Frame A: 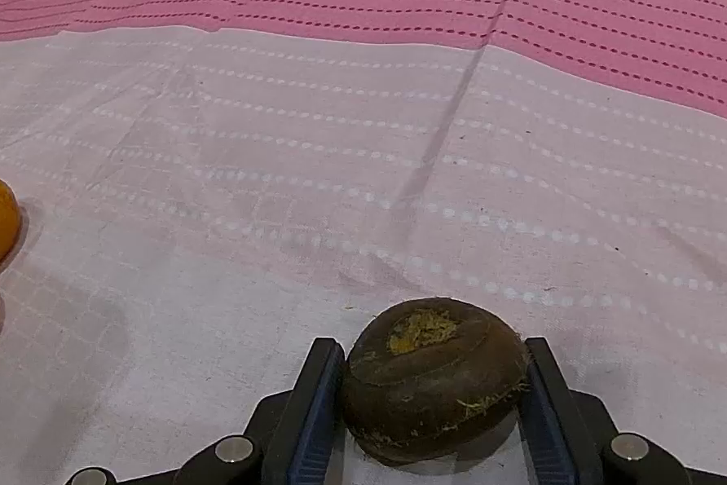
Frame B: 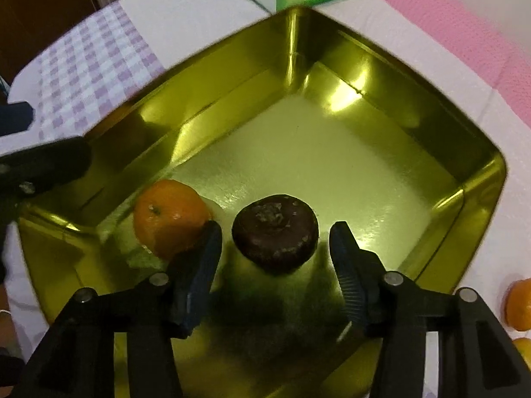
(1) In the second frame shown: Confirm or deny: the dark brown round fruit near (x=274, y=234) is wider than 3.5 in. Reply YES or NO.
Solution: NO.
